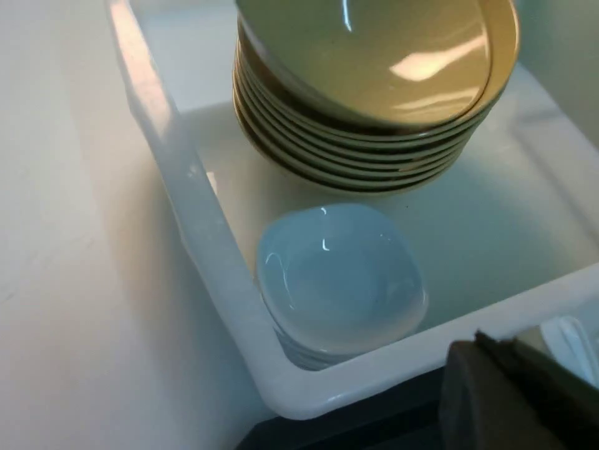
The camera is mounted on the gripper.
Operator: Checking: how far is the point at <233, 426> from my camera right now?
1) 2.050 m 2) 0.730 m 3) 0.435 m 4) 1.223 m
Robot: 3
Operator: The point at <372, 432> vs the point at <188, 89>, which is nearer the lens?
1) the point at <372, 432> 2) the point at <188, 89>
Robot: 1
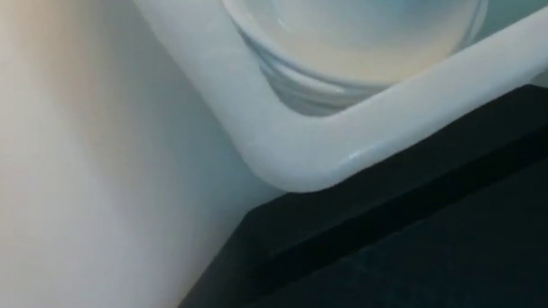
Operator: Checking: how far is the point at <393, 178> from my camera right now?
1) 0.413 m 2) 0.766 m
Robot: 1
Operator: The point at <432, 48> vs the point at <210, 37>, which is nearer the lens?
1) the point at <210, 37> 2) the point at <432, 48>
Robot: 1
